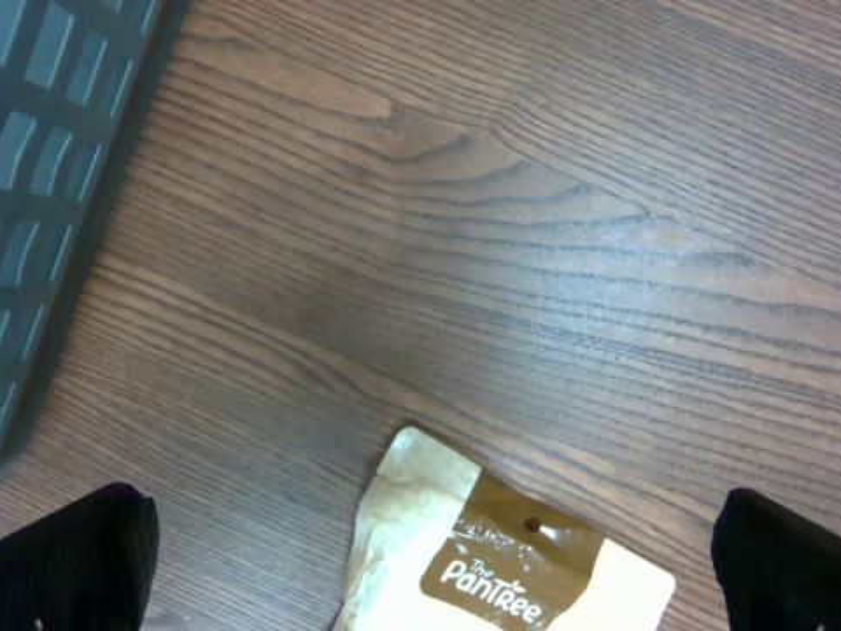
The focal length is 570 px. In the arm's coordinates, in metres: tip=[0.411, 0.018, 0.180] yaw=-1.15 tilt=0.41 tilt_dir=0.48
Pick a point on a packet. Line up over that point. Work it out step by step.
Packet: at (472, 560)
Where the gripper would land: (431, 369)
Offset right in the picture: about 0.019 m
Offset up in the picture: about -0.086 m
Picture right, in the arm's axes = (cos(yaw), sin(yaw)) = (cos(-1.15), sin(-1.15)) = (0.408, -0.913)
Picture up, in the arm's axes = (-sin(yaw), cos(yaw)) = (0.913, 0.408)
Move = offset right * picture right + offset up * picture up = 0.019 * (0.408, -0.913) + (-0.086) * (0.913, 0.408) = (-0.071, -0.052) m
New position = tip + move = (0.411, 0.018) + (-0.071, -0.052) = (0.340, -0.034) m
Distance to move = sqrt((-0.071)^2 + (-0.052)^2) = 0.088 m
Lined up to begin with (within 0.02 m)? 0.088 >= 0.02, so no
